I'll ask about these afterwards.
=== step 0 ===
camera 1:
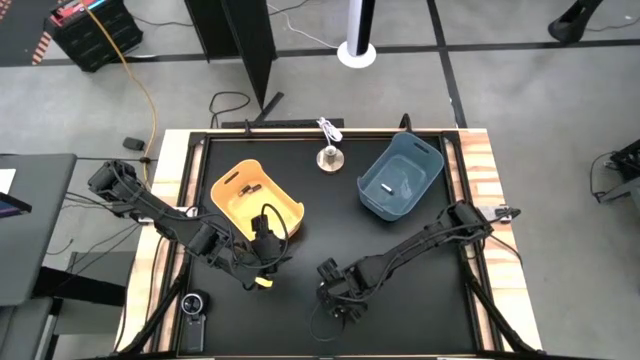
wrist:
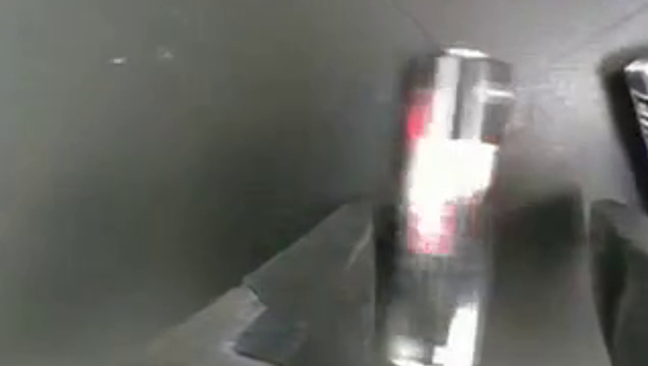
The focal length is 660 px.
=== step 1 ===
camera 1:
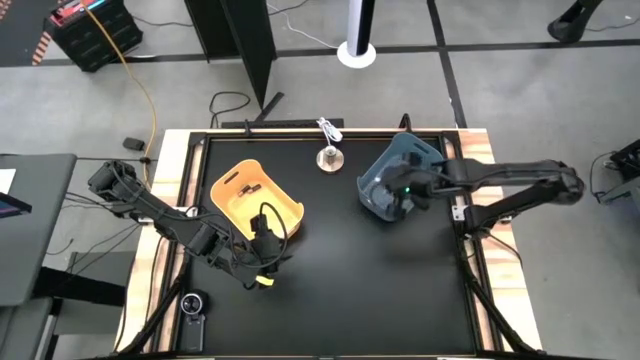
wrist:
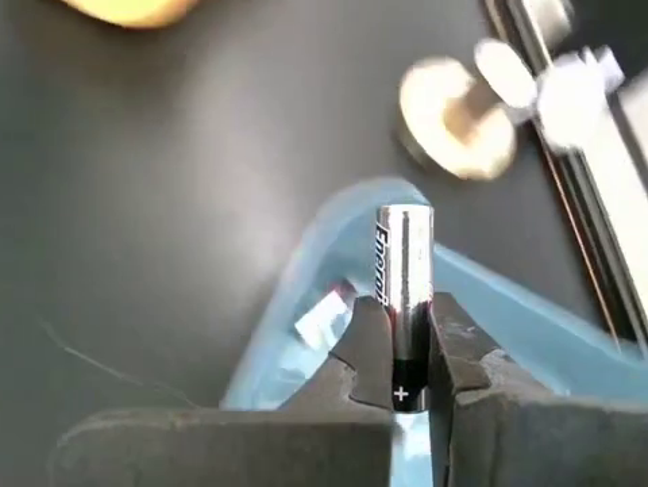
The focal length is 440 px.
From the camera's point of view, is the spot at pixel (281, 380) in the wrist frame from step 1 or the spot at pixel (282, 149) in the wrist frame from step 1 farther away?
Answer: It would be the spot at pixel (282, 149) in the wrist frame from step 1.
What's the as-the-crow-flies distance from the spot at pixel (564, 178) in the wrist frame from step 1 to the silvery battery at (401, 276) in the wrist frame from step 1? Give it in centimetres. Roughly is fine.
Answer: About 37 centimetres.
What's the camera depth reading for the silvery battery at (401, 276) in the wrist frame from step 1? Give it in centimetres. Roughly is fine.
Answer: Approximately 10 centimetres.
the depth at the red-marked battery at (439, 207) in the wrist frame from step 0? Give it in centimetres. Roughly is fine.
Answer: The depth is 11 centimetres.
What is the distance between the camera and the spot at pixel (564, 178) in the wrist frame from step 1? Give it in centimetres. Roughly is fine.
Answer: Maybe 40 centimetres.
